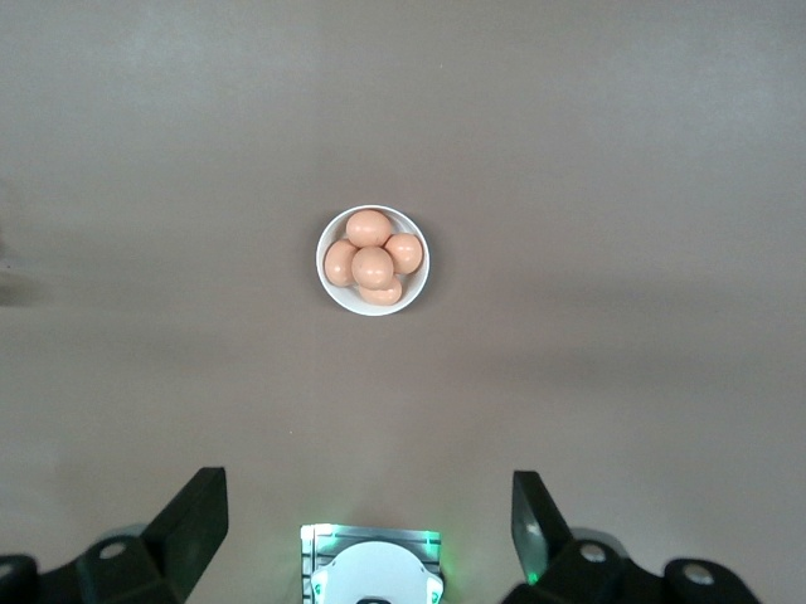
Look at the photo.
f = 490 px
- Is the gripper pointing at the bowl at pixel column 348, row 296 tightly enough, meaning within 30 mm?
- no
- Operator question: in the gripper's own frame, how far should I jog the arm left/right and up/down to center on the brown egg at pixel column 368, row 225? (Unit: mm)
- left: 25 mm and up: 100 mm
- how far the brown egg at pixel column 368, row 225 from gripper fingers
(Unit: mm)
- 366 mm
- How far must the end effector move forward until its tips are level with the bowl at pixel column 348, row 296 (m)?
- 0.378 m
